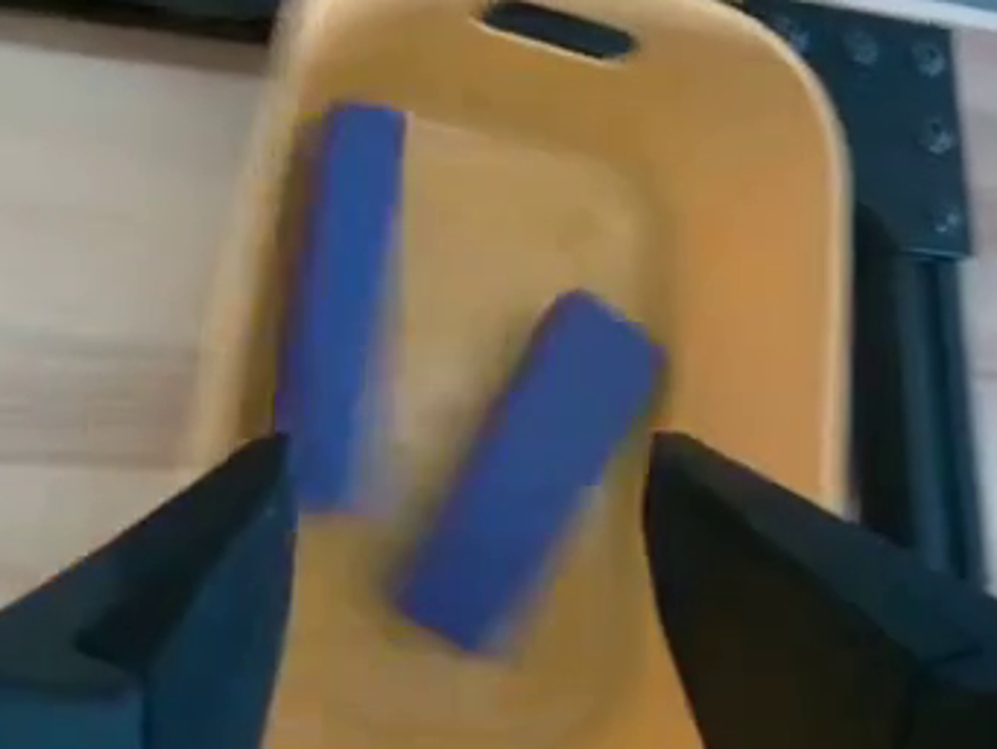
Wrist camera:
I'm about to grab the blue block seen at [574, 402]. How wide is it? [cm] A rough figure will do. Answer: It's about 3 cm across.
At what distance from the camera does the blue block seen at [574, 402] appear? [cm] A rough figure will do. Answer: That's 21 cm.
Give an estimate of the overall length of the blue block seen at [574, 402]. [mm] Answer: around 79 mm
